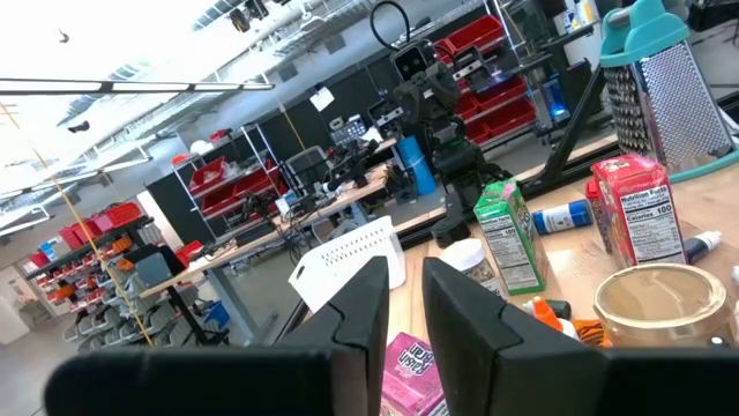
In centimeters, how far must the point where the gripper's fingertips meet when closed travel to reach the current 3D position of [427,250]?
61.2

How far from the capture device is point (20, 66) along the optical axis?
2872 millimetres

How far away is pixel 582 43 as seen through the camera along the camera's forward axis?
3.541 m

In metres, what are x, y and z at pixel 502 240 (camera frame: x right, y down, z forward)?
(0.149, 0.034, 0.426)

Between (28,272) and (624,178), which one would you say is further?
(28,272)

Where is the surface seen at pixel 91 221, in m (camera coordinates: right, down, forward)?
(-1.898, 0.067, 2.502)

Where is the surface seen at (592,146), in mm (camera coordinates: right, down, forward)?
(438, -129, 738)

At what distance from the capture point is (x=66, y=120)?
3.903m

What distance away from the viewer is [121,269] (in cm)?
252.6

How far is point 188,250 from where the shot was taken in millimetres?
2599

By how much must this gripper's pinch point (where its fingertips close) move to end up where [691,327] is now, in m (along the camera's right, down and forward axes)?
(0.142, 0.036, 0.067)

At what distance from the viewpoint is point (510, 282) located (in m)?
0.446

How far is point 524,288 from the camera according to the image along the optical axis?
44.2 cm

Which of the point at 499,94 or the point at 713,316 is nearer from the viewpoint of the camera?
the point at 713,316

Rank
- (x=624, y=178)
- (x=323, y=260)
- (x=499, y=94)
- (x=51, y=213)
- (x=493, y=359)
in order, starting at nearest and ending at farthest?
(x=493, y=359)
(x=624, y=178)
(x=323, y=260)
(x=499, y=94)
(x=51, y=213)

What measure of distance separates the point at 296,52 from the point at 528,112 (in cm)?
270.7

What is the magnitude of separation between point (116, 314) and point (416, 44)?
2.973 metres

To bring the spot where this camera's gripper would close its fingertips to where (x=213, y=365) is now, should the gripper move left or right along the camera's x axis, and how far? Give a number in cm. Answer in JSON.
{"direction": "left", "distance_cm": 2.5}

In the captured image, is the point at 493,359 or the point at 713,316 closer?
the point at 493,359

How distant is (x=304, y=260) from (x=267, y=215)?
1.969 m

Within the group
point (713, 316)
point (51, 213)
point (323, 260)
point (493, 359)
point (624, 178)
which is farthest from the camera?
point (51, 213)

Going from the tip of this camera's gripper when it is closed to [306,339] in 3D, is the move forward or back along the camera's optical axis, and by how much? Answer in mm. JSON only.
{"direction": "back", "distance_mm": 48}

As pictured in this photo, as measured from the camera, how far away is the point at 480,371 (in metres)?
0.064

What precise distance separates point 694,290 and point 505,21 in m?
4.041

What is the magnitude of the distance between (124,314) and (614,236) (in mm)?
3047

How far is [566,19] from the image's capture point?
3470mm

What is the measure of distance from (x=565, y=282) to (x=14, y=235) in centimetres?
551.1
